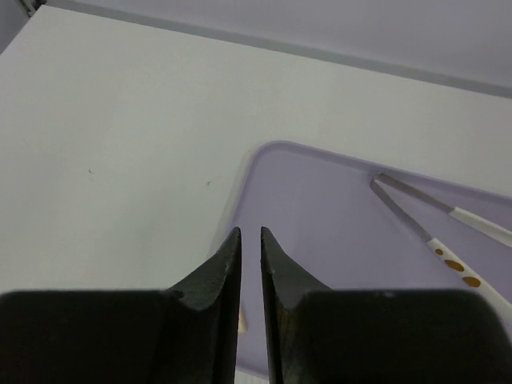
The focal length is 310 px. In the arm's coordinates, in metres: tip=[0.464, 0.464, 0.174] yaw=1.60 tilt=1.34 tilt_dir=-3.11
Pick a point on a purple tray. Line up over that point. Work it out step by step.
Purple tray: at (312, 195)
Where the gripper would land: (252, 291)
Error right in the image: about 0.062 m
Error up in the image: about 0.094 m
Image right, in the arm's axes = (cos(yaw), sin(yaw)) = (cos(1.60), sin(1.60)) = (-0.029, 1.000)
Image up, in the arm's axes = (-sin(yaw), cos(yaw)) = (-1.000, -0.029)
Move = error right * image right + error up * image up = 0.062 * (-0.029, 1.000) + 0.094 * (-1.000, -0.029) = (-0.096, 0.059) m
Goal = tip + move = (0.464, 0.464) + (-0.096, 0.059) = (0.368, 0.523) m
Distance to move = sqrt((-0.096)^2 + 0.059^2) = 0.113 m
Lined up before the move (within 0.02 m)? 0.113 >= 0.02, so no
